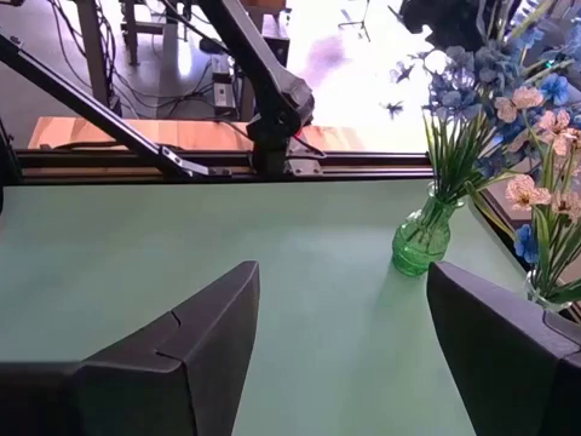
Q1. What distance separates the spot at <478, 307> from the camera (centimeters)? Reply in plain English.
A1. The camera depth at the spot at <478, 307> is 7.7 cm.

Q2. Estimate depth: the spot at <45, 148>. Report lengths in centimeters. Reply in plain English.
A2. The z-distance from the camera to the spot at <45, 148> is 59.9 cm.

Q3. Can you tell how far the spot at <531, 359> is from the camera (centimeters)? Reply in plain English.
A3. The spot at <531, 359> sits 6.2 cm from the camera.

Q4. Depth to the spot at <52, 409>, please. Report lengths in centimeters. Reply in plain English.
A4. In this image, the depth of the spot at <52, 409> is roughly 3.6 cm.

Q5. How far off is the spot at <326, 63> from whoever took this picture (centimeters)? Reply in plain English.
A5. The distance between the lens and the spot at <326, 63> is 291.0 cm.

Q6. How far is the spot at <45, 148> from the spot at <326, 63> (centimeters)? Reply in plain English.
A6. The spot at <45, 148> and the spot at <326, 63> are 261.5 cm apart.

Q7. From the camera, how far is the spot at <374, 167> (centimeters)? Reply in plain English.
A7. The estimated depth of the spot at <374, 167> from the camera is 71.7 cm.

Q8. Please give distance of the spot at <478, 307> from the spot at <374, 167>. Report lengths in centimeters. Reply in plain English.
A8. The spot at <478, 307> and the spot at <374, 167> sit about 66.0 cm from each other.

